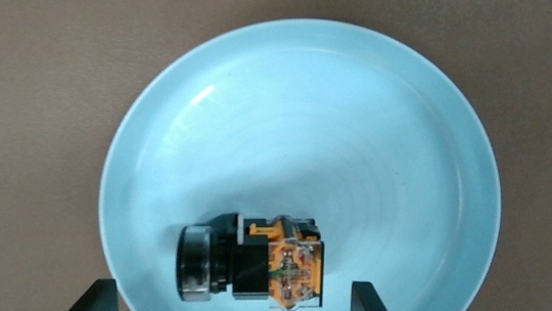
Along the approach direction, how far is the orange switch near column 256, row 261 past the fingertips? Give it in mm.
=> 12 mm
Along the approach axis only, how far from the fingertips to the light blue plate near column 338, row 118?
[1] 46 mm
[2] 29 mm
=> 2
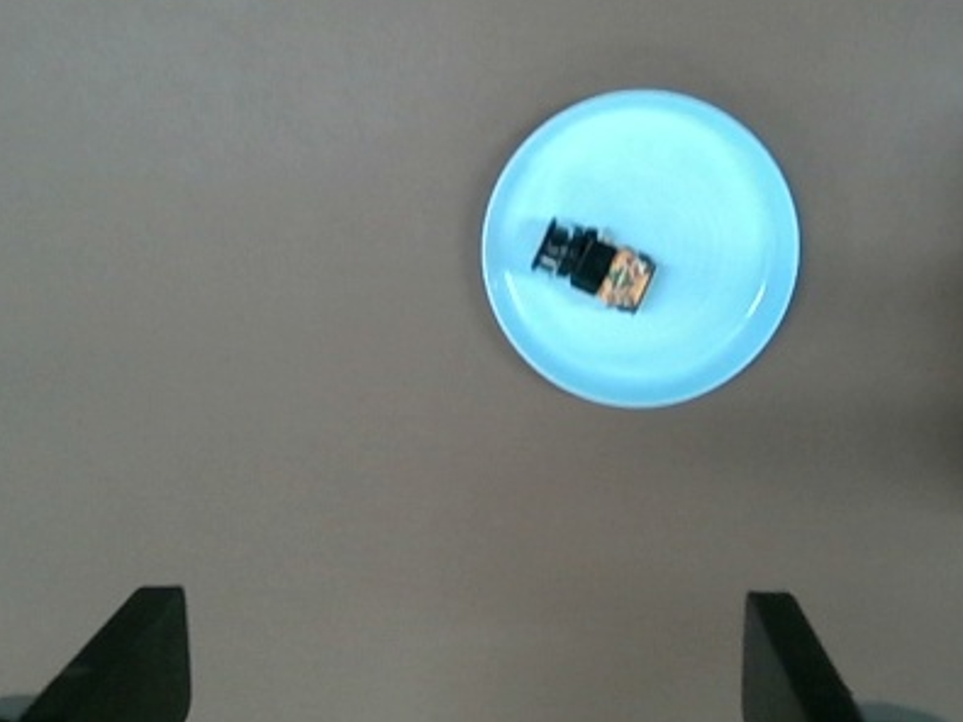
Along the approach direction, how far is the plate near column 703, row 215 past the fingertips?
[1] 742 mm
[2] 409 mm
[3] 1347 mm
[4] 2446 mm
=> 2
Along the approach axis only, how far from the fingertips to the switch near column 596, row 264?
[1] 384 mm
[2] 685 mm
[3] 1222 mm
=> 1
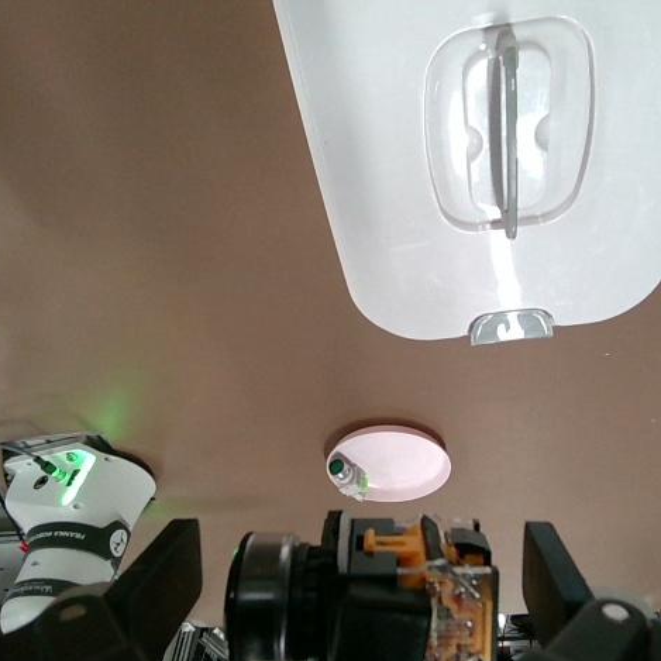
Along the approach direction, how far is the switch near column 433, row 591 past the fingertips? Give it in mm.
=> 6 mm
